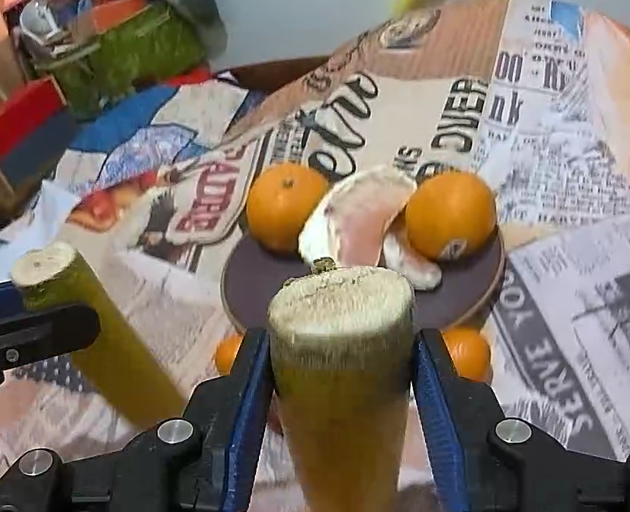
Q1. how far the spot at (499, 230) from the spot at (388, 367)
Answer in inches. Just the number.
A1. 9.1

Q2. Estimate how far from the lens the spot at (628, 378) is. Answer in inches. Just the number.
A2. 8.3

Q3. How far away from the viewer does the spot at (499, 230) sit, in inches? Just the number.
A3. 11.9

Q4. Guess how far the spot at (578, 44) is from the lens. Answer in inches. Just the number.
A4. 18.9

